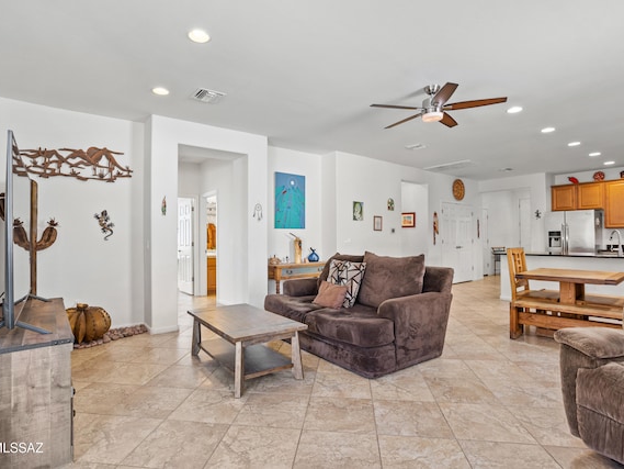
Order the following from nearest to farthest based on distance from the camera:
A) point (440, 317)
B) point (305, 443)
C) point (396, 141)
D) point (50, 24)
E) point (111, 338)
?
point (305, 443) < point (50, 24) < point (440, 317) < point (111, 338) < point (396, 141)

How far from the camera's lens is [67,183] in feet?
12.9

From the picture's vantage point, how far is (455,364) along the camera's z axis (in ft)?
10.4

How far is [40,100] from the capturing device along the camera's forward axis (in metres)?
3.64

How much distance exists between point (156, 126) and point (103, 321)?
226 centimetres

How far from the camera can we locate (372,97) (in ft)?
12.0

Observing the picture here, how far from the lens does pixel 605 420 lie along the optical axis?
1.71 metres

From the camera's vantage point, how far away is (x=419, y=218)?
7.96m

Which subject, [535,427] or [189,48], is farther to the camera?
[189,48]

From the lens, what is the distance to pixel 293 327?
2.70 m

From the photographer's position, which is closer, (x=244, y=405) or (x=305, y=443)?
(x=305, y=443)

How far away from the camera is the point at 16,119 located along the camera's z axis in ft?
12.0

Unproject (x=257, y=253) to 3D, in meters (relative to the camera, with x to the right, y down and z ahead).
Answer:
(-0.78, 0.26, 4.97)

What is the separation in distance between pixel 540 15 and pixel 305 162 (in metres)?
4.11

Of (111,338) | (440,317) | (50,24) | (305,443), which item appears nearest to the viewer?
(305,443)

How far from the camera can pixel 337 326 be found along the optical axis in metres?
2.94

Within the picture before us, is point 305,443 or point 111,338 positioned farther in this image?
point 111,338

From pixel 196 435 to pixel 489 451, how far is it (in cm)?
160

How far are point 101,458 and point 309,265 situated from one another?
13.2ft

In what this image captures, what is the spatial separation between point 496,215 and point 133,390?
33.3ft

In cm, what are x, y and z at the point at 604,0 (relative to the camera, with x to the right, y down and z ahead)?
(179, -143, 224)

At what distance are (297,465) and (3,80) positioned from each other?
4.05 metres

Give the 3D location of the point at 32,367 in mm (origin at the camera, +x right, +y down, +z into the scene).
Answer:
(-1312, 622, 1612)
